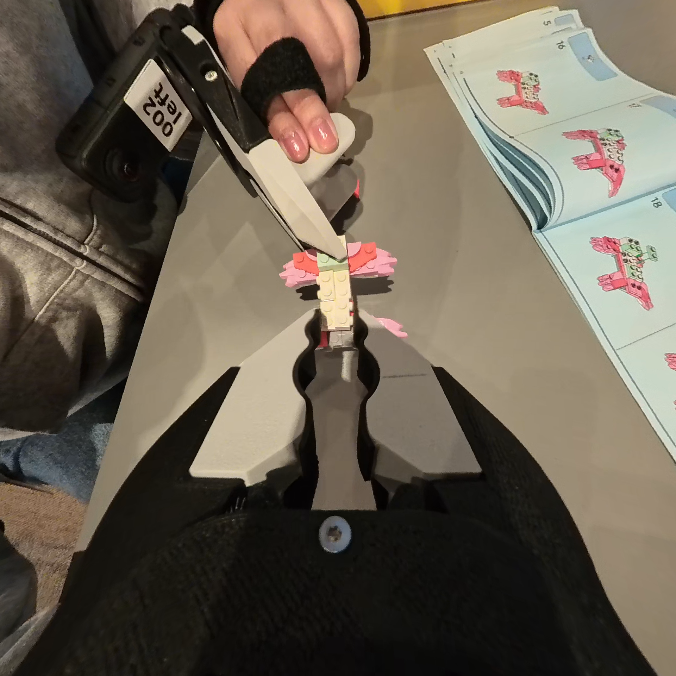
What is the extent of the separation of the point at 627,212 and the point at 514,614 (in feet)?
0.96

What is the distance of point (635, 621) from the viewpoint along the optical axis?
16.6 centimetres

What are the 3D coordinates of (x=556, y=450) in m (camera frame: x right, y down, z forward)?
(0.143, 0.074, 0.186)

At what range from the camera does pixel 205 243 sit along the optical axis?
0.731 ft

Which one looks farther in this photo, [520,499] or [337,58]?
[337,58]

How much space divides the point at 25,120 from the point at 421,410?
0.846ft

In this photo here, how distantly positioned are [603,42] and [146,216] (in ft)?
1.39

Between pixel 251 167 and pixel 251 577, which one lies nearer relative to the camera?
pixel 251 577

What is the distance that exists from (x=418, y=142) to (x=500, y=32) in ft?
0.45

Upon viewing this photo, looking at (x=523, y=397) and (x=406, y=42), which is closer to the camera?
(x=523, y=397)

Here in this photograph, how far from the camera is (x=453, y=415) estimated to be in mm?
78

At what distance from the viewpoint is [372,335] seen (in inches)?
4.38

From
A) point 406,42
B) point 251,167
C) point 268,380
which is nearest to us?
point 268,380

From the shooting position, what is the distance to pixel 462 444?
0.07m

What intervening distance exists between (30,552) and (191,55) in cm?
134.5

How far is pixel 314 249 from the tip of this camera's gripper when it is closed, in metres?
0.04

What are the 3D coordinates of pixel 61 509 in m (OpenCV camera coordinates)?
(-0.846, 0.526, 0.868)

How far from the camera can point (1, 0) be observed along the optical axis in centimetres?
14.6

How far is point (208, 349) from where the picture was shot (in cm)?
20.6

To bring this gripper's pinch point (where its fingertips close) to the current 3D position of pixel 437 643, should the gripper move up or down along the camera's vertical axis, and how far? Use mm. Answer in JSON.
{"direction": "down", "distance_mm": 55}

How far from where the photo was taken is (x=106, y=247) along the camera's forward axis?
201 mm

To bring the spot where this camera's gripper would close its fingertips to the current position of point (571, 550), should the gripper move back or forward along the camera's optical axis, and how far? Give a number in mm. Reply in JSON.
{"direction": "back", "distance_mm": 102}

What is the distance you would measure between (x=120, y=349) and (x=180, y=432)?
0.745ft

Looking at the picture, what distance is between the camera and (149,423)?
0.20 metres

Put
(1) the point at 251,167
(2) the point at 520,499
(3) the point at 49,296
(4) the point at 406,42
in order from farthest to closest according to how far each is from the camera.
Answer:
(4) the point at 406,42 > (3) the point at 49,296 > (1) the point at 251,167 > (2) the point at 520,499

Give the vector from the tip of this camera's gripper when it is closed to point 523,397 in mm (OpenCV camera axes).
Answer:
(127, 54, 40)

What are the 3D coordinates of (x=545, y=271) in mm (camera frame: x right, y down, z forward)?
(154, -49, 210)
